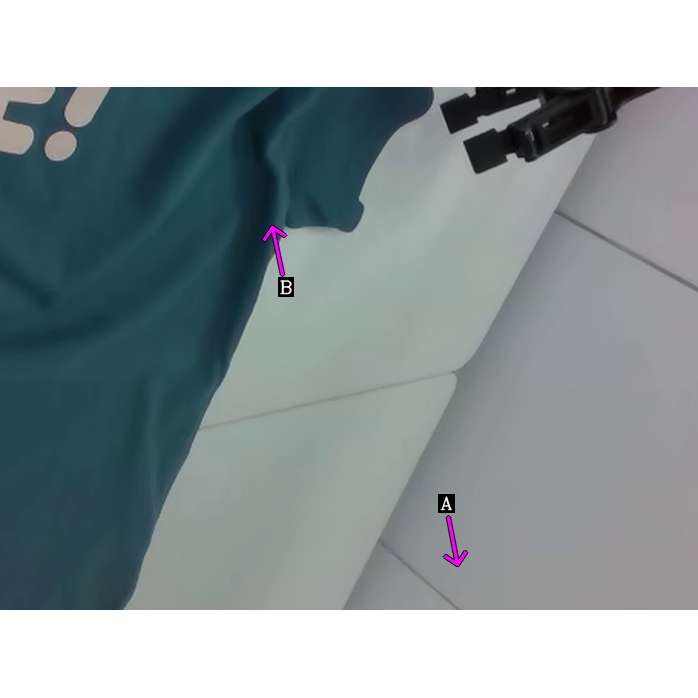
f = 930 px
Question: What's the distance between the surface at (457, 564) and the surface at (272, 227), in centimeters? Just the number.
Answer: 54.1

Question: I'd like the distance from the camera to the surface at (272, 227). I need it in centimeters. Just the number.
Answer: 48.1

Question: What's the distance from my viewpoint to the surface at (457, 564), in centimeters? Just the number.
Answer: 92.4

